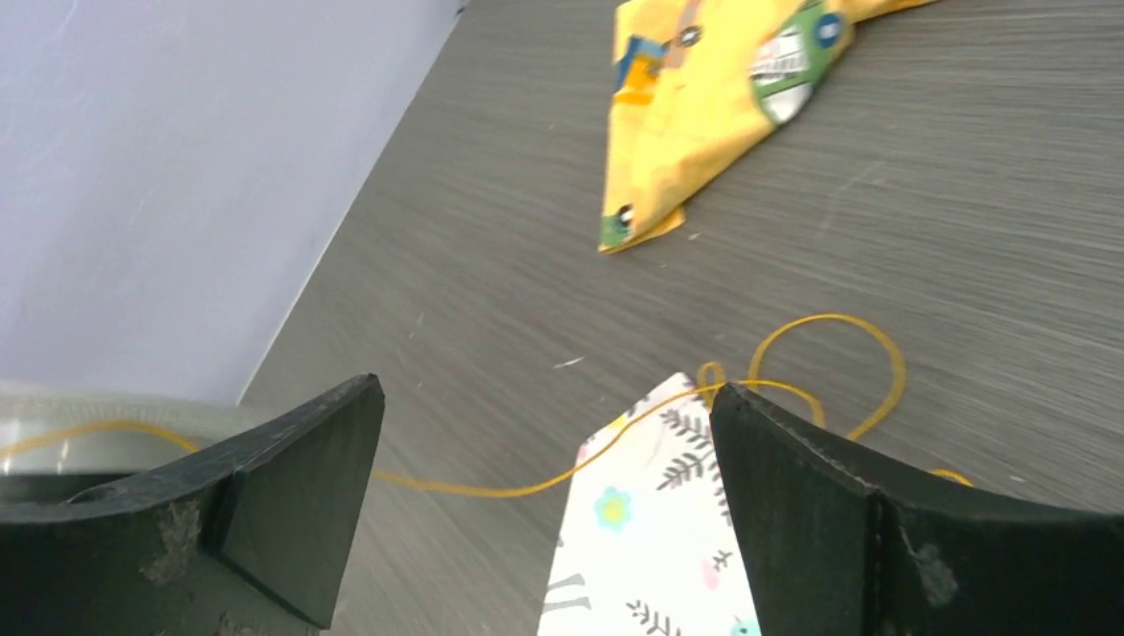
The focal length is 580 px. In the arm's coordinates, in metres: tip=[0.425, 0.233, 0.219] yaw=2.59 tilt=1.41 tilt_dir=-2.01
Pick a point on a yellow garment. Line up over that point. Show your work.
Yellow garment: pixel (724, 60)
Going straight down, the gripper lands at: (770, 513)
Offset right in the image ≈ 0.032 m (measured in the arm's xy plane; from this camera angle, the point appears left of the landing spot)
Offset up in the image ≈ 0.301 m
Image right, in the arm's axes = (cos(yaw), sin(yaw)) = (cos(2.59), sin(2.59)) = (-0.852, 0.524)
Image up, in the arm's axes = (-sin(yaw), cos(yaw)) = (-0.524, -0.852)
Move = offset right · image right + offset up · image up = 0.032 · (-0.852, 0.524) + 0.301 · (-0.524, -0.852) = (-0.185, -0.240) m
Goal = tip + move = (0.425, 0.233) + (-0.185, -0.240) = (0.240, -0.007) m
Distance to move = √((-0.185)² + (-0.240)²) = 0.303 m
Lined up to begin with (within 0.02 m)? 0.303 ≥ 0.02, so no
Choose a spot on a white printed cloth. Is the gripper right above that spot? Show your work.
White printed cloth: pixel (650, 579)
Going straight down, the gripper lands at: (770, 513)
Offset right in the image ≈ -0.072 m
Offset up in the image ≈ -0.028 m
Image right, in the arm's axes = (cos(yaw), sin(yaw)) = (cos(2.59), sin(2.59)) = (-0.852, 0.524)
Image up, in the arm's axes = (-sin(yaw), cos(yaw)) = (-0.524, -0.852)
Move = offset right · image right + offset up · image up = -0.072 · (-0.852, 0.524) + (-0.028) · (-0.524, -0.852) = (0.076, -0.014) m
Goal = tip + move = (0.425, 0.233) + (0.076, -0.014) = (0.501, 0.219) m
Distance to move = √(0.076² + (-0.014)²) = 0.077 m
Lined up (within 0.02 m)? 0.077 ≥ 0.02, so no
